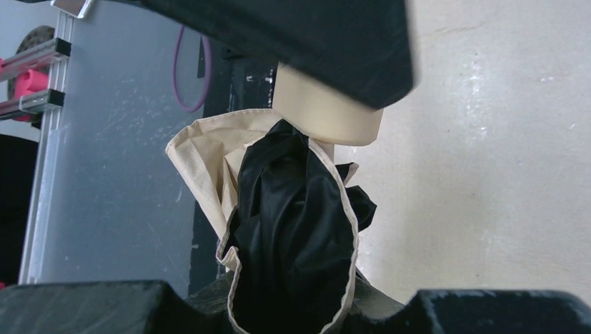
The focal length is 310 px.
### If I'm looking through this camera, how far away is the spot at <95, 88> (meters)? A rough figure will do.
Maybe 0.59 meters.

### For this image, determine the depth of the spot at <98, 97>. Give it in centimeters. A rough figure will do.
Depth: 58 centimeters.

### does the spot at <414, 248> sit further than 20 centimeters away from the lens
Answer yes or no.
yes

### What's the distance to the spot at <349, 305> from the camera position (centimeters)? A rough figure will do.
Somewhere near 8 centimeters.

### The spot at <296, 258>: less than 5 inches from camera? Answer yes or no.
yes

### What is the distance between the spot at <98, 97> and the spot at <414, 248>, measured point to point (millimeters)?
Estimated: 596 millimeters.

